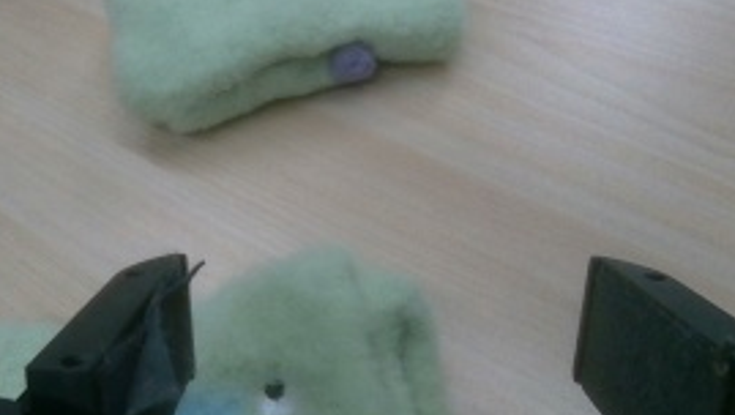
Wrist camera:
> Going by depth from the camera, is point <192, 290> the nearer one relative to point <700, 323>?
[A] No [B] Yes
A
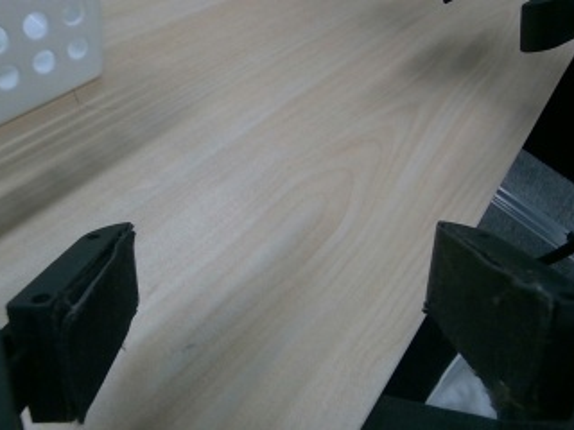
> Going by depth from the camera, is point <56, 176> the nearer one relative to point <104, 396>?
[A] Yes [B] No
B
